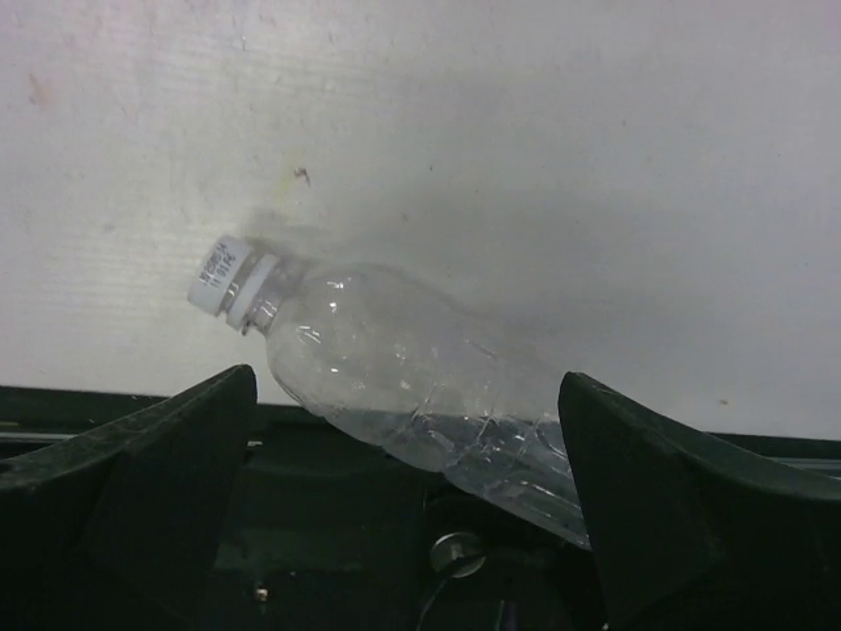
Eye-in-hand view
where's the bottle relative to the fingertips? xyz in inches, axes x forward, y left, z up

(3.4, 0.6, 0.1)

